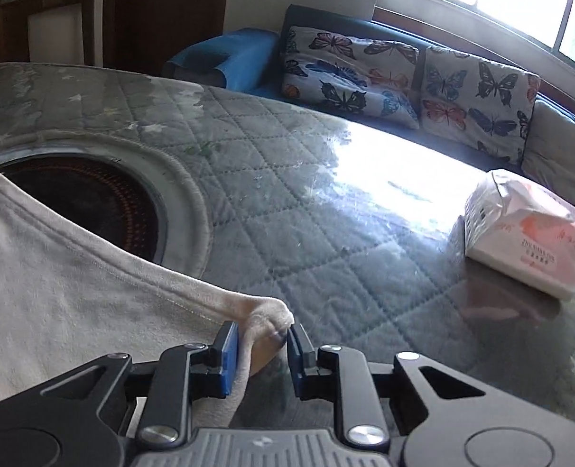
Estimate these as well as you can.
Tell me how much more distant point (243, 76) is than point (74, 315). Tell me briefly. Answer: From the camera, point (243, 76) is more distant than point (74, 315) by 103.8 centimetres.
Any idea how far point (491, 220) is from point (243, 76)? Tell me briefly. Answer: Measured in 3D, the distance from point (491, 220) to point (243, 76) is 115.3 centimetres.
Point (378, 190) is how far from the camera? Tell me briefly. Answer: From the lens, point (378, 190) is about 31.0 centimetres away.
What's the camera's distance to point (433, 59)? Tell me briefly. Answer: Measured from the camera, point (433, 59) is 138.2 centimetres away.
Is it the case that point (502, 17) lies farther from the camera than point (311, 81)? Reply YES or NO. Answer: YES.
